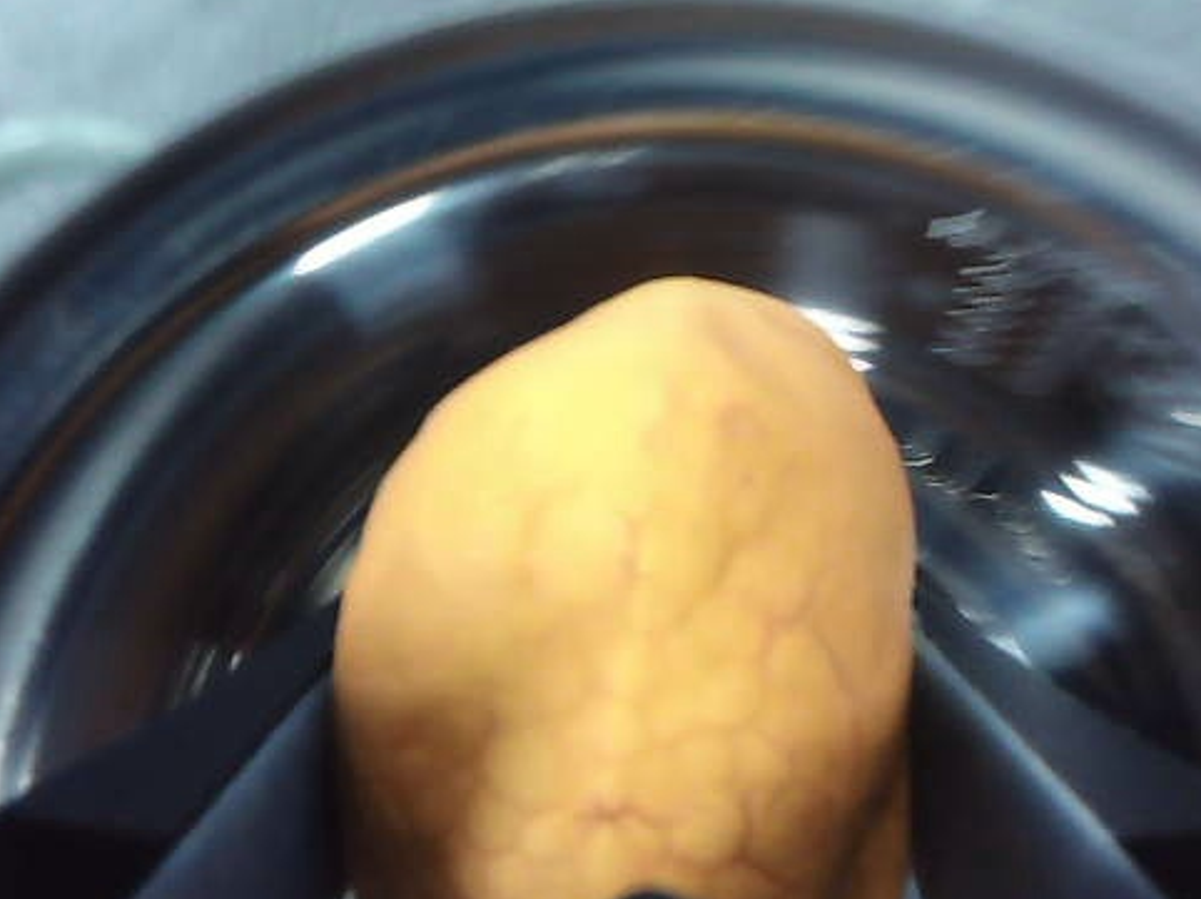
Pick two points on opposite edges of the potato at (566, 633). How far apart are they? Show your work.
Actual span ≈ 5.3 cm
Opposite edges: (337, 633), (913, 633)
Span in pixels = 913 - 337 = 576 px
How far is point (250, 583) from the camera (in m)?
0.207
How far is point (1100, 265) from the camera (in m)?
0.162
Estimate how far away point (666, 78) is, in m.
0.169
